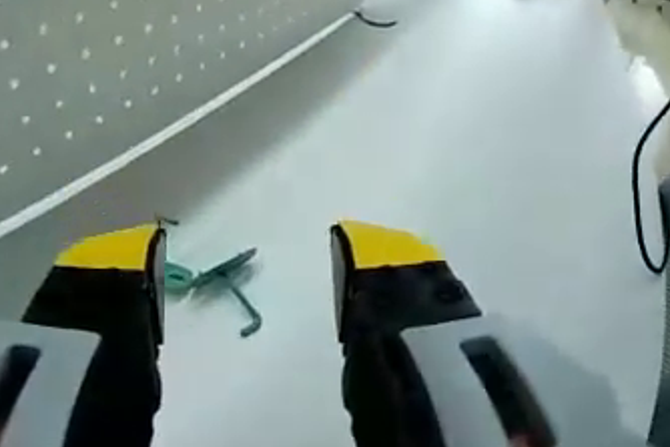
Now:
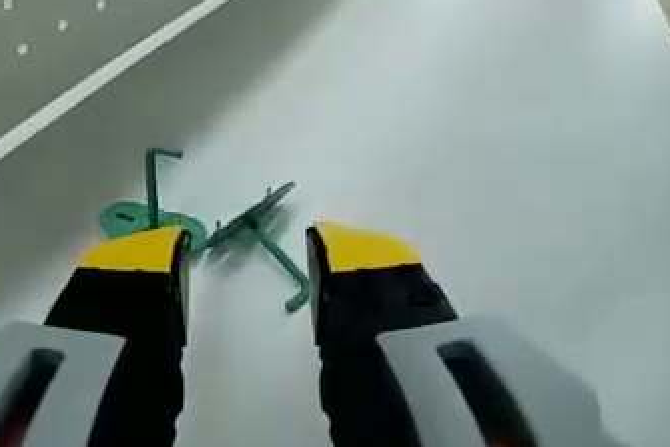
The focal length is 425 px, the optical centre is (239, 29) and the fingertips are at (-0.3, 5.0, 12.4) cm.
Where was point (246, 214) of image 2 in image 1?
[218, 268]
